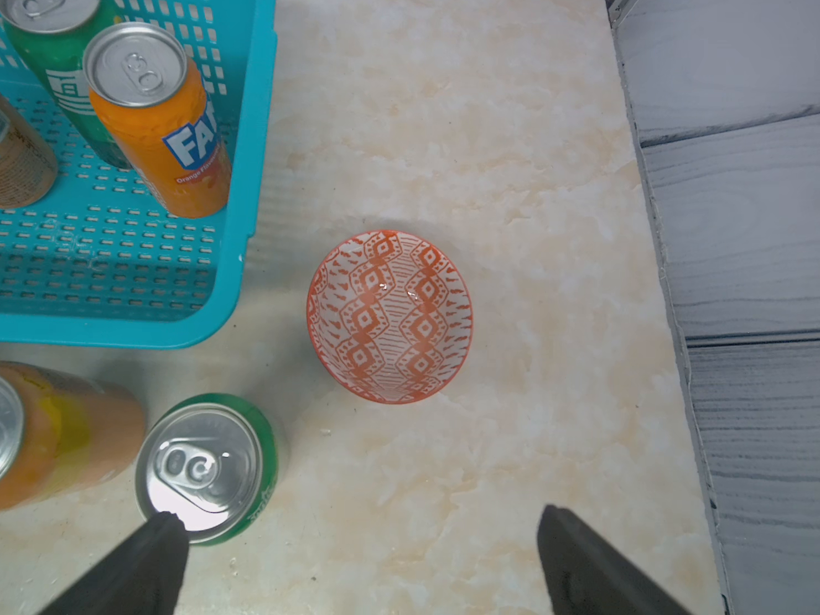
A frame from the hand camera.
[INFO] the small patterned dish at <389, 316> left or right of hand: right
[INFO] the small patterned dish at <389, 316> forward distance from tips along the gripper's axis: 20 centimeters
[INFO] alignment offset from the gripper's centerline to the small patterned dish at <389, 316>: right: 2 centimeters, then down: 5 centimeters
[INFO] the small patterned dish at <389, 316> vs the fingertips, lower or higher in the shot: higher
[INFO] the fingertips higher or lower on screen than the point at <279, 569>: higher
